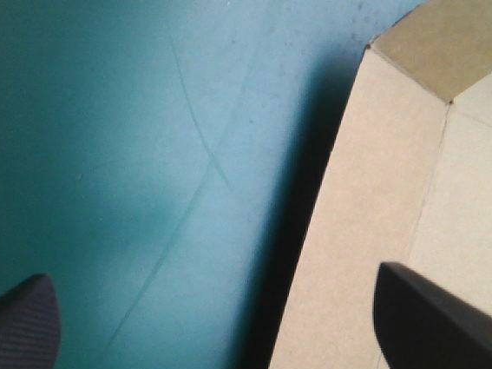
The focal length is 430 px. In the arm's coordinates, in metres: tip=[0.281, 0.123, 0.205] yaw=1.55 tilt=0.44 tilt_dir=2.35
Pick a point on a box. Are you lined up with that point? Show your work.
Box: at (406, 193)
Spot straight below the gripper: (139, 229)
Offset right in the image ≈ 0.191 m
Offset up in the image ≈ 0.013 m
Image right, in the arm's axes = (cos(yaw), sin(yaw)) = (cos(1.55), sin(1.55)) = (0.021, 1.000)
Image up, in the arm's axes = (-sin(yaw), cos(yaw)) = (-1.000, 0.021)
Move = offset right * image right + offset up * image up = 0.191 * (0.021, 1.000) + 0.013 * (-1.000, 0.021) = (-0.009, 0.191) m
Target = tip + move = (0.281, 0.123) + (-0.009, 0.191) = (0.272, 0.314) m
Length of the move = sqrt((-0.009)^2 + 0.191^2) = 0.191 m
Lined up (within 0.02 m)? 0.191 >= 0.02, so no
